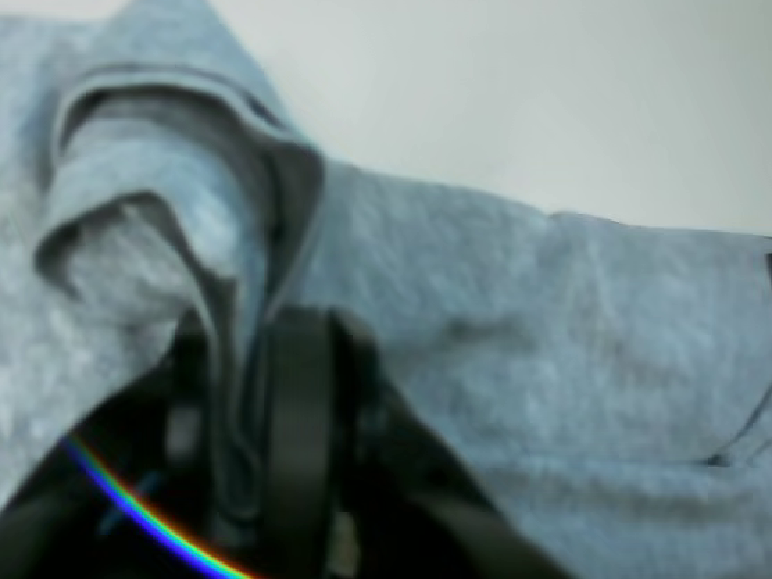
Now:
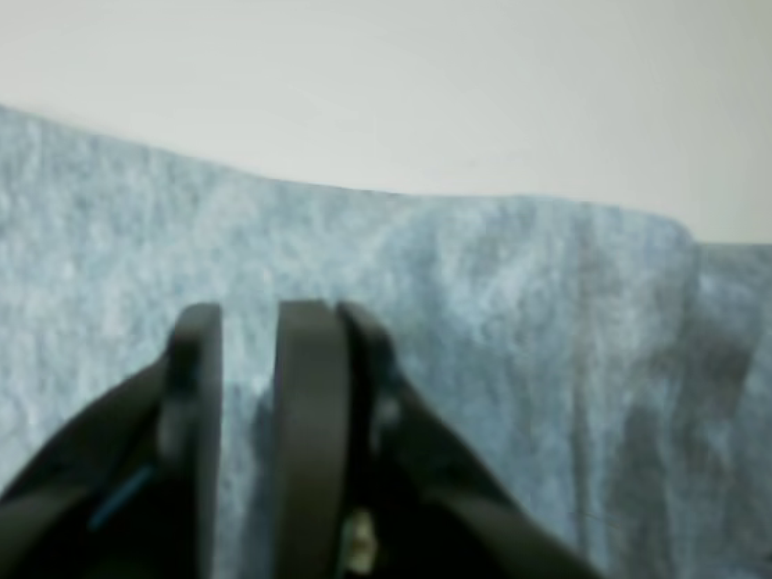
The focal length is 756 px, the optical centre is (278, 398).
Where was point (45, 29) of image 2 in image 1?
out of view
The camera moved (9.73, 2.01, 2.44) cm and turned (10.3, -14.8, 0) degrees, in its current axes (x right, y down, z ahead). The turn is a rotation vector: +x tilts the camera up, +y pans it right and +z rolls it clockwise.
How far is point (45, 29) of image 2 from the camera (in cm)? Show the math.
In image 1: out of view, so can't triangulate
Depth: about 19.8 cm
